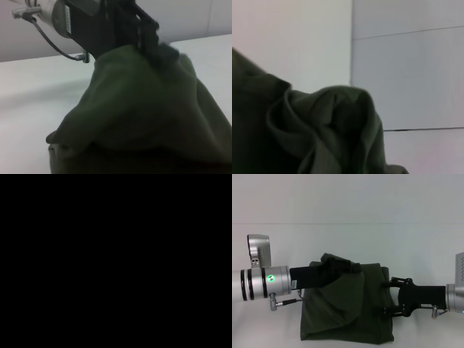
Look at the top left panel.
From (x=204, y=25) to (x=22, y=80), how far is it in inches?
26.02

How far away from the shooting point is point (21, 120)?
44.0 cm

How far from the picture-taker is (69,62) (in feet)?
2.338

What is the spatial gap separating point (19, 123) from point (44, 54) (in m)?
0.421

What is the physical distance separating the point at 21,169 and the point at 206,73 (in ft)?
1.501

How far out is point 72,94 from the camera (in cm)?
52.8

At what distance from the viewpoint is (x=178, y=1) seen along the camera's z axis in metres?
0.848

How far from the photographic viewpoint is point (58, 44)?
81.2 cm

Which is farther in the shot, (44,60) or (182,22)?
(182,22)

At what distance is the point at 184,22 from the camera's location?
888 mm

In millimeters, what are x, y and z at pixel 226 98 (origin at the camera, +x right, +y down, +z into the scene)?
(213, 21, 478)

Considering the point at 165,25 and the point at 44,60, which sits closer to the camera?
the point at 44,60

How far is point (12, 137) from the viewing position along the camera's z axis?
397 millimetres

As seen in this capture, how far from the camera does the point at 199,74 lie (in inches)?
23.38

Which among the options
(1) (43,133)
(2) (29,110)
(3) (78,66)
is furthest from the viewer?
(3) (78,66)

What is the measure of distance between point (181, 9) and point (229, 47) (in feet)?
0.694

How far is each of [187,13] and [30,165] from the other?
0.746 metres

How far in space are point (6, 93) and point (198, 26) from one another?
27.30 inches

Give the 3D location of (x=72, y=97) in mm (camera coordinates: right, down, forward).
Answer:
(-90, 22, 515)

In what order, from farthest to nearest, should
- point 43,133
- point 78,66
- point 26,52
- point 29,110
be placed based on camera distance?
point 26,52, point 78,66, point 29,110, point 43,133

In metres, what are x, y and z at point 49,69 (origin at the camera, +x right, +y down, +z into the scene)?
(-0.178, -0.046, 0.663)

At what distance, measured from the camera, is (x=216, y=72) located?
1.961 feet

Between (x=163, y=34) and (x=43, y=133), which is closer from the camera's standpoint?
(x=43, y=133)
